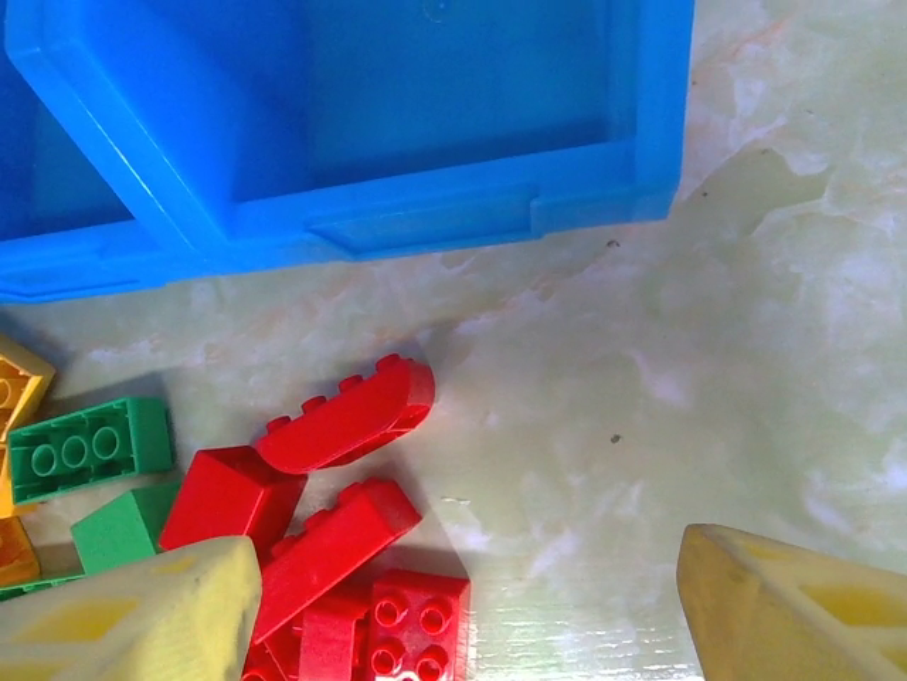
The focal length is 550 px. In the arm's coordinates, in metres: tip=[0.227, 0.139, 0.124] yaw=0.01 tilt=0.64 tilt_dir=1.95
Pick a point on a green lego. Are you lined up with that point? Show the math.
Green lego: pixel (111, 440)
Going straight down, the gripper lands at: (547, 485)
Gap right in the picture: about -0.179 m
Gap up in the picture: about 0.019 m
Picture right, in the arm's axes = (cos(yaw), sin(yaw)) = (cos(0.01), sin(0.01)) = (1.000, 0.010)
Picture up, in the arm's axes = (-sin(yaw), cos(yaw)) = (-0.010, 1.000)
Move = gap right * picture right + gap up * picture up = -0.179 * (1.000, 0.010) + 0.019 * (-0.010, 1.000) = (-0.179, 0.017) m
New position = tip + move = (0.227, 0.139) + (-0.179, 0.017) = (0.048, 0.156) m
Distance to move = sqrt((-0.179)^2 + 0.017^2) = 0.180 m
Lined up (within 0.02 m)? 0.180 >= 0.02, so no
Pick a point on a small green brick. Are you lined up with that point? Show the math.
Small green brick: pixel (118, 535)
Going straight down, the gripper lands at: (547, 485)
Gap right in the picture: about -0.157 m
Gap up in the picture: about -0.016 m
Picture right, in the arm's axes = (cos(yaw), sin(yaw)) = (cos(0.01), sin(0.01)) = (1.000, 0.010)
Picture up, in the arm's axes = (-sin(yaw), cos(yaw)) = (-0.010, 1.000)
Move = gap right * picture right + gap up * picture up = -0.157 * (1.000, 0.010) + (-0.016) * (-0.010, 1.000) = (-0.157, -0.018) m
New position = tip + move = (0.227, 0.139) + (-0.157, -0.018) = (0.070, 0.121) m
Distance to move = sqrt((-0.157)^2 + (-0.018)^2) = 0.158 m
Lined up (within 0.02 m)? 0.158 >= 0.02, so no
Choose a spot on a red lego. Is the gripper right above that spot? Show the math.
Red lego: pixel (376, 410)
Going straight down, the gripper lands at: (547, 485)
Gap right in the picture: about -0.053 m
Gap up in the picture: about 0.028 m
Picture right, in the arm's axes = (cos(yaw), sin(yaw)) = (cos(0.01), sin(0.01)) = (1.000, 0.010)
Picture up, in the arm's axes = (-sin(yaw), cos(yaw)) = (-0.010, 1.000)
Move = gap right * picture right + gap up * picture up = -0.053 * (1.000, 0.010) + 0.028 * (-0.010, 1.000) = (-0.053, 0.027) m
New position = tip + move = (0.227, 0.139) + (-0.053, 0.027) = (0.174, 0.166) m
Distance to move = sqrt((-0.053)^2 + 0.027^2) = 0.059 m
Lined up (within 0.02 m)? 0.059 >= 0.02, so no
